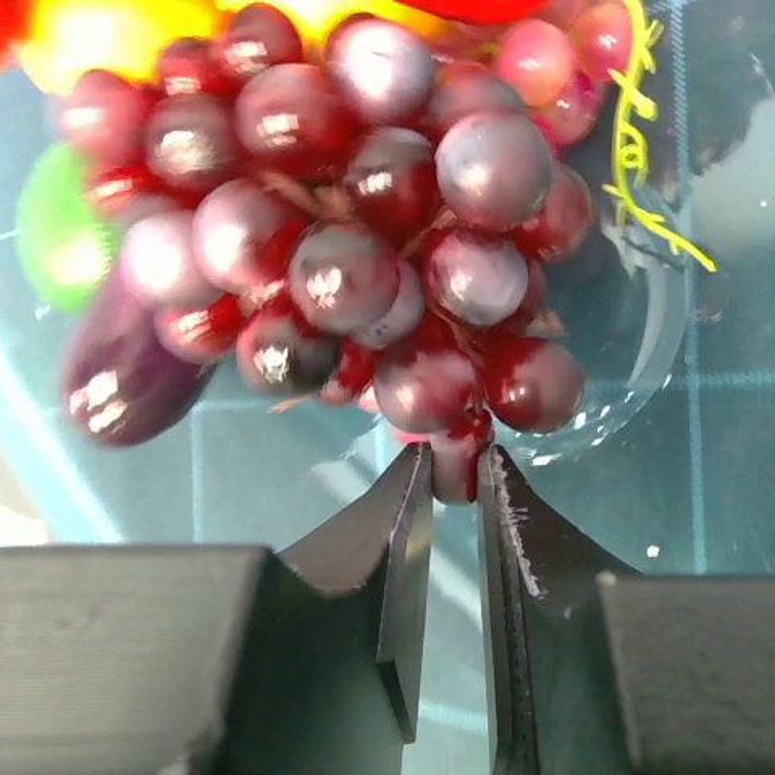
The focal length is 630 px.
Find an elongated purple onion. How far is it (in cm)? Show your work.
Pixel: (128, 388)
Endpoints: (69, 420), (156, 335)
Apparent span = √((156 − 69)² + (420 − 335)²) = 122 px
Physical span ≈ 2.7 cm
Depth = focal length × physical span / apparent span = 630 × 2.7 / 122 = 13.9 cm
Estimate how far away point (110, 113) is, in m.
0.12
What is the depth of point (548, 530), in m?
0.09
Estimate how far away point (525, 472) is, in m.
0.20
